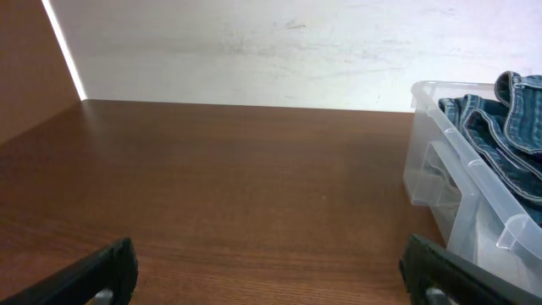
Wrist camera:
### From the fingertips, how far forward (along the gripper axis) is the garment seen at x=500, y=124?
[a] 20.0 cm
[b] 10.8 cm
a

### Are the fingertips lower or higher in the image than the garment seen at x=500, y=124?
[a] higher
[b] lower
b

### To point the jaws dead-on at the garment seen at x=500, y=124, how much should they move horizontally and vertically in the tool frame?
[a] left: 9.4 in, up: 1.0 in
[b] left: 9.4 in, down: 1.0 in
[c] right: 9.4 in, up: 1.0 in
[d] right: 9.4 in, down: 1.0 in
d

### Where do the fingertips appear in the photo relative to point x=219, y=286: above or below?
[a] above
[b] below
a

